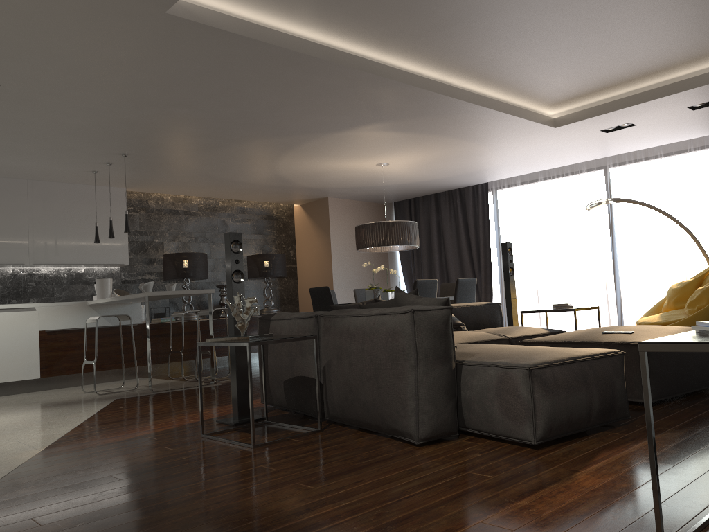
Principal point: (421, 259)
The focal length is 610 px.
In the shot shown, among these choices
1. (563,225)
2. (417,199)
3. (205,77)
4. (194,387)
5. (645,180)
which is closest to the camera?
(205,77)

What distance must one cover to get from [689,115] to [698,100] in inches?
21.0

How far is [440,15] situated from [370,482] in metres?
3.17

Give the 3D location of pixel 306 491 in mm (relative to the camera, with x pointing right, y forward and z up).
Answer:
(-453, 2390, -908)

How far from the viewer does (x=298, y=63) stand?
443cm

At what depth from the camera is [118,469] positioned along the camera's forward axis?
9.73 ft

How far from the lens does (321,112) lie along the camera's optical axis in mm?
5568

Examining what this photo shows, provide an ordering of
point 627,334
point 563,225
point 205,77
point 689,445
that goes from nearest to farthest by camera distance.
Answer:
point 689,445 < point 627,334 < point 205,77 < point 563,225

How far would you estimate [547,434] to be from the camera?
9.22 feet

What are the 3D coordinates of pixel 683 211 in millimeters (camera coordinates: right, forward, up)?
(3470, 8058, 639)

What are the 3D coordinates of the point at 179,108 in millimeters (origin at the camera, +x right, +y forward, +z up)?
(-2065, 5204, 1294)

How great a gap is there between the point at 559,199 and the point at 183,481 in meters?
7.50

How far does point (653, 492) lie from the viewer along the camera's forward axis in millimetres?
1582

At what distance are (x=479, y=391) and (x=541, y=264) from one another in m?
6.56

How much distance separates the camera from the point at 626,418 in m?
3.17

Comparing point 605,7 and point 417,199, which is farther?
point 417,199

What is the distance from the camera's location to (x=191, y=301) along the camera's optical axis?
8985 millimetres

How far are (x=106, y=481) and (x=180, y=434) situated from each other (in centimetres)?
100

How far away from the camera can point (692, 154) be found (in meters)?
7.97

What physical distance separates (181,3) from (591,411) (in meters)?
3.28

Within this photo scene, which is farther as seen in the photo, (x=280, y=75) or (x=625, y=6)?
(x=280, y=75)

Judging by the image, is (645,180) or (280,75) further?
(645,180)

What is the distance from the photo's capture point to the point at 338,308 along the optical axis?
15.8ft
